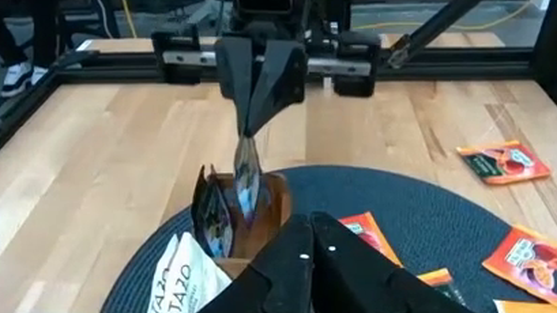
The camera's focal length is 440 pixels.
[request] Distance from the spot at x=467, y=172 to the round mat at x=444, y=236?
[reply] 0.107 m
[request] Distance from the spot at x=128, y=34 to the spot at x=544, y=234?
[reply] 2.013 m
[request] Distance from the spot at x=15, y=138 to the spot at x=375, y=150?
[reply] 0.449 m
